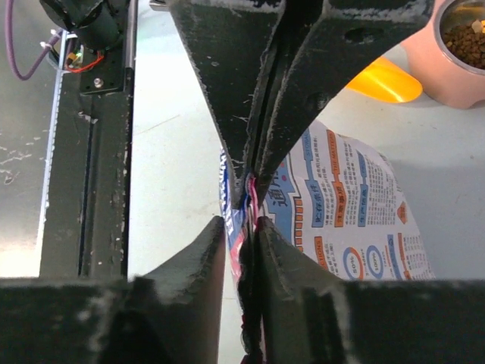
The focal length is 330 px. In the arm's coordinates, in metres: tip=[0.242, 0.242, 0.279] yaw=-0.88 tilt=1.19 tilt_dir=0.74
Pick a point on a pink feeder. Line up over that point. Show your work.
Pink feeder: pixel (477, 84)
Where the gripper would land: (269, 260)
Error right in the image ≈ 0.260 m
Error up in the image ≈ 0.200 m
Image right, in the arm's axes = (cos(yaw), sin(yaw)) = (cos(-0.88), sin(-0.88)) = (0.637, -0.771)
Image up, in the arm's axes = (-sin(yaw), cos(yaw)) = (0.771, 0.637)
Move = error right * image right + error up * image up = 0.260 * (0.637, -0.771) + 0.200 * (0.771, 0.637) = (0.320, -0.073) m
Target = tip + move = (0.242, 0.242) + (0.320, -0.073) = (0.562, 0.169) m
Distance to move = sqrt(0.320^2 + (-0.073)^2) = 0.328 m
Lined up before moving (within 0.02 m)? 0.328 >= 0.02, so no
